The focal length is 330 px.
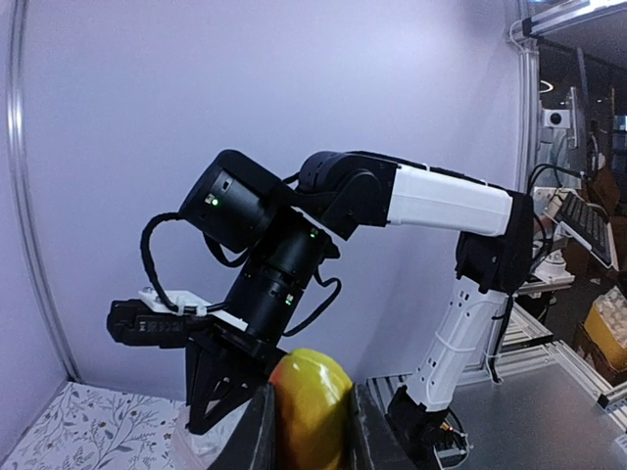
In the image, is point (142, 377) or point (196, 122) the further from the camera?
point (142, 377)

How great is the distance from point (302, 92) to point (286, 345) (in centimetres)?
47.9

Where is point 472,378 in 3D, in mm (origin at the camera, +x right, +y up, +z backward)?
(369, -336, -648)

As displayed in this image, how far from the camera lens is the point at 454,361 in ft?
1.286

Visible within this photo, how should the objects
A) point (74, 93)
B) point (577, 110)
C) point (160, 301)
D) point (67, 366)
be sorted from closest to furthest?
1. point (160, 301)
2. point (577, 110)
3. point (74, 93)
4. point (67, 366)

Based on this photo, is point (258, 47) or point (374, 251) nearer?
point (258, 47)

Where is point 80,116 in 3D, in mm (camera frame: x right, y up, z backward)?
(-441, 220, -512)

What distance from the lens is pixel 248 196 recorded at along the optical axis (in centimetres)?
24.6

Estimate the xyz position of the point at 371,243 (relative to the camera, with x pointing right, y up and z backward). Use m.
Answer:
(0.111, -0.023, -0.600)

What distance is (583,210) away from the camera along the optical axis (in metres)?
0.550

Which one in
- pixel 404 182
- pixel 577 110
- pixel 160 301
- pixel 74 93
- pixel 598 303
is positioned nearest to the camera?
pixel 160 301

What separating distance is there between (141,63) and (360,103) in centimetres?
39.9

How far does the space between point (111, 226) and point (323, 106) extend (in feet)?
1.495

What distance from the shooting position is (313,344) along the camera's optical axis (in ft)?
2.128

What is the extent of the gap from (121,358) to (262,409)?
0.751 m

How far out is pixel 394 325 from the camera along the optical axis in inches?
25.54

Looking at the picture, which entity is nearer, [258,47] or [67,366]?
[258,47]

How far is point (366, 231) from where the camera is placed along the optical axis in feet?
1.947

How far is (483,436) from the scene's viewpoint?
482 millimetres

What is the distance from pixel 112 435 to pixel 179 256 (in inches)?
15.35

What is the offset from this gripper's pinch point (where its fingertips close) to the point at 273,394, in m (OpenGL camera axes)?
(-0.010, 0.007, 0.010)

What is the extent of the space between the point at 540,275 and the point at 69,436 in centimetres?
148.2

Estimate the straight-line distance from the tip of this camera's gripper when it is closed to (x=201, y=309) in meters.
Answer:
0.144

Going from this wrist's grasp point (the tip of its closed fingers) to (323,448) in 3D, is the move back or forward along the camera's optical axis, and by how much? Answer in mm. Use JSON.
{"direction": "back", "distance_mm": 30}

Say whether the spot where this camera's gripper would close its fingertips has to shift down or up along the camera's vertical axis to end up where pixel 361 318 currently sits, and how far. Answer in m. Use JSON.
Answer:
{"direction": "down", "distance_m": 0.123}

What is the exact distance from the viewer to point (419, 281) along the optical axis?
626 mm

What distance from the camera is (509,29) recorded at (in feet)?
1.617
